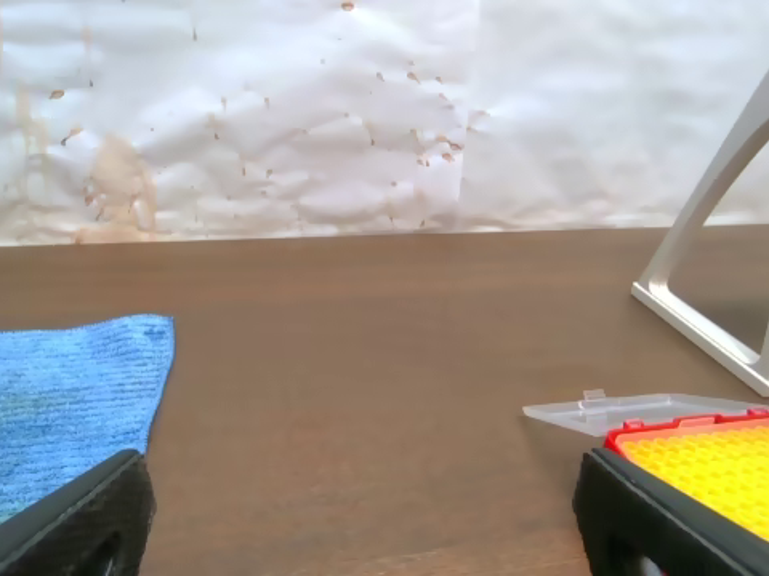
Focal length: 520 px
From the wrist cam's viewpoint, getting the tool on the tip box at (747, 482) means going down.
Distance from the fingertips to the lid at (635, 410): 13.8 inches.
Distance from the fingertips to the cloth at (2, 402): 13.6 inches.
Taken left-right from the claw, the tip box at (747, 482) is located 7.3 inches right.
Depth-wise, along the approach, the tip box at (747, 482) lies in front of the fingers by 4.9 inches.
